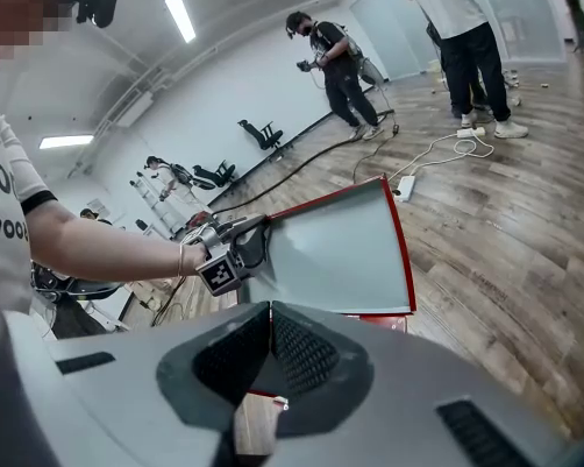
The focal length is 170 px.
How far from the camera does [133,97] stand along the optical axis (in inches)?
77.98

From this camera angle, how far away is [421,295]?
2.073 ft

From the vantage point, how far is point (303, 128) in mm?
3895

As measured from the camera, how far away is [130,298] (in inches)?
104.54

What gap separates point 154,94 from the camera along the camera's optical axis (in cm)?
249.3

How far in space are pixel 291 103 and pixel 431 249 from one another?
4249 millimetres

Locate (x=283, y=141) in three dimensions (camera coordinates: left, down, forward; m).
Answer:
(0.180, -2.222, 3.908)

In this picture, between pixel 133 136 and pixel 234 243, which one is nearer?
pixel 234 243

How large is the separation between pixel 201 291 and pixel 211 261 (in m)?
1.58

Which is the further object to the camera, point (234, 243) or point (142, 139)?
point (142, 139)

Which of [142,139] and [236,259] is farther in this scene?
[142,139]

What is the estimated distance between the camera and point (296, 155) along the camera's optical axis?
2988 millimetres

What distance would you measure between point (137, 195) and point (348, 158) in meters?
4.76

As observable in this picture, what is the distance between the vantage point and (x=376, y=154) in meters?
1.54

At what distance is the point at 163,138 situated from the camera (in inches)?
119.24

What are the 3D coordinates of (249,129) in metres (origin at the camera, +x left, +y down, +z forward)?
(0.891, -2.243, 3.342)

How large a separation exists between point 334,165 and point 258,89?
10.022ft
